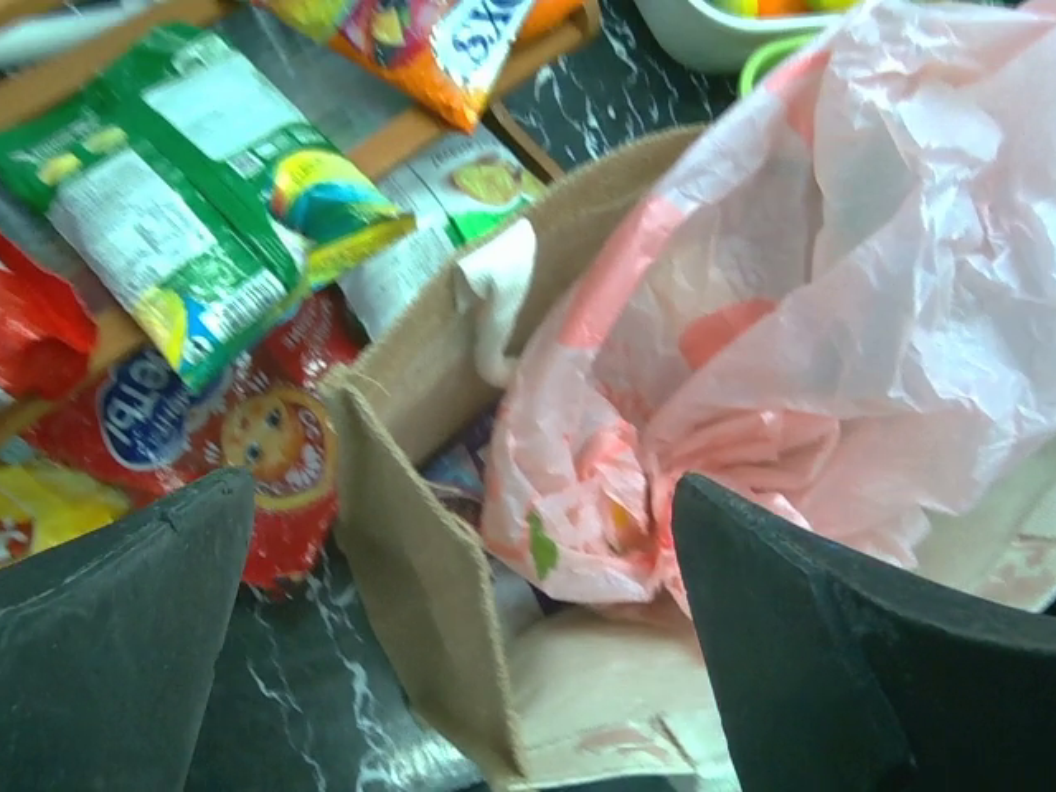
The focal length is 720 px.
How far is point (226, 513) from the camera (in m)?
0.136
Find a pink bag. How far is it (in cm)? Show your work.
Position in the image: (830, 334)
Edges: (683, 157), (972, 502)
Apparent size = sqrt((972 - 683)**2 + (502 - 157)**2) = 450 px
Actual size ~ 16.5 cm
Distance = focal length * actual size / apparent size = 720 * 16.5 / 450 = 26.4 cm
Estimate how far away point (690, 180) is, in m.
0.273
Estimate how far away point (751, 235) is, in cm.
29.9
